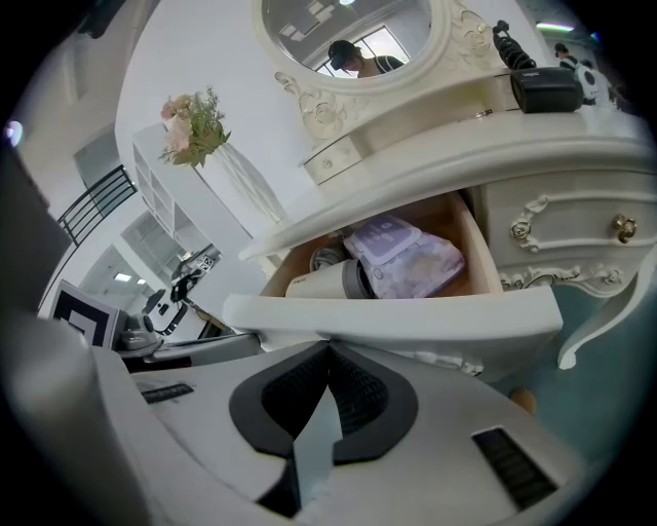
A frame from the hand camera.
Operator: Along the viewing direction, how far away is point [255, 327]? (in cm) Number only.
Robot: 14.6
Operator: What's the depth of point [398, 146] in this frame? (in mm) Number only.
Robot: 274
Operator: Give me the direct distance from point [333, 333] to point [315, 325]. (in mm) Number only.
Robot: 16
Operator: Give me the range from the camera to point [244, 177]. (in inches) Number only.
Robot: 10.3
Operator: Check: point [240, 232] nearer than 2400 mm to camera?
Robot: yes
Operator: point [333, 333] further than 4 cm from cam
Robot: yes
